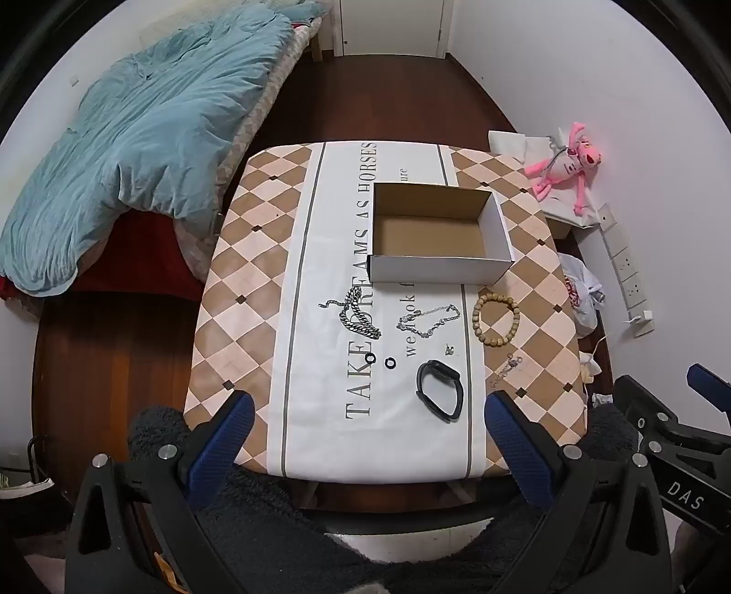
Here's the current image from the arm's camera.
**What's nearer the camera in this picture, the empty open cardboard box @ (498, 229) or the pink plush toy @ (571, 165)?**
The empty open cardboard box.

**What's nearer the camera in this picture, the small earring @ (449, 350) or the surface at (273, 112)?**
The small earring @ (449, 350).

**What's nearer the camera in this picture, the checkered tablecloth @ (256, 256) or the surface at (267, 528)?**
The surface at (267, 528).

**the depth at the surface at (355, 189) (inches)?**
17.0 inches.

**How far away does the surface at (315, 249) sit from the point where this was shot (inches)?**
15.4 inches.

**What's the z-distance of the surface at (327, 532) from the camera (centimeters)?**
28.9 centimeters.

